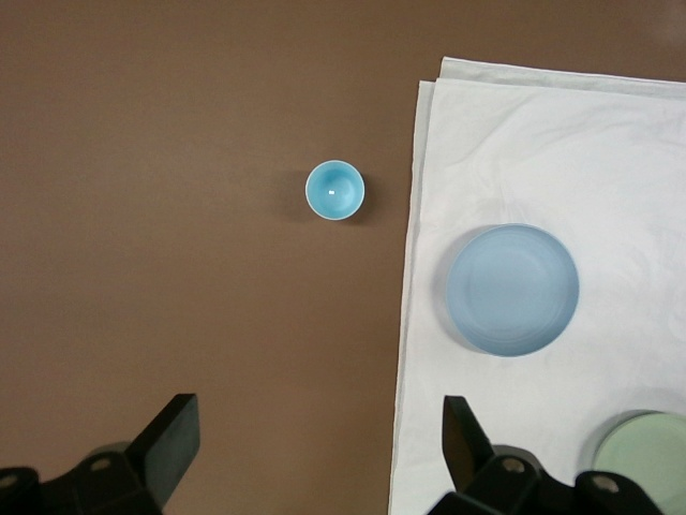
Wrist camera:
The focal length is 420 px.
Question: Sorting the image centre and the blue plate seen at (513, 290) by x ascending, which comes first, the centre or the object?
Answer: The centre

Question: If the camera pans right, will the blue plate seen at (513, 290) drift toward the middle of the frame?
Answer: Yes

